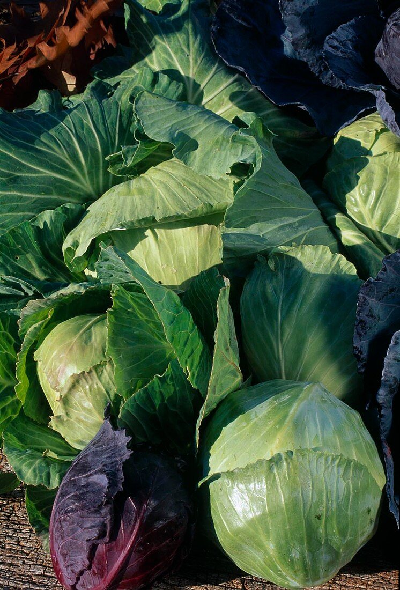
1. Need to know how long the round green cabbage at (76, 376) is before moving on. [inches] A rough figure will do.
5 inches
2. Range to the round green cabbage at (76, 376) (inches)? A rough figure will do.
34 inches
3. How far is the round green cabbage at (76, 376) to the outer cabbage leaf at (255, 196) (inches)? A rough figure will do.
10 inches
